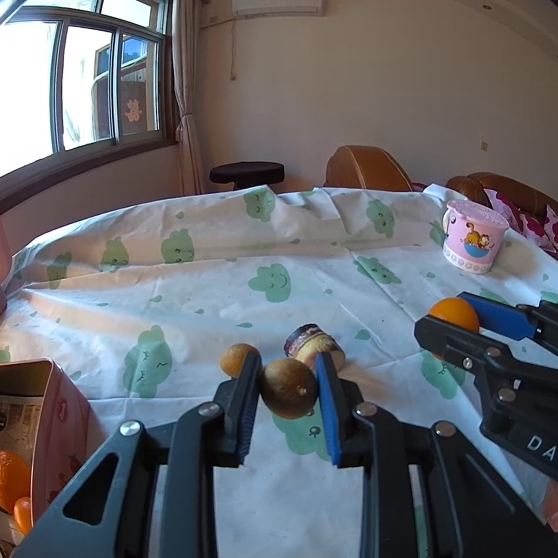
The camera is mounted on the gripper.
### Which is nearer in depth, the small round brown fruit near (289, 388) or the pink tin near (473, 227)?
the small round brown fruit

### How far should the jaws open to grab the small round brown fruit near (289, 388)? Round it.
2 cm

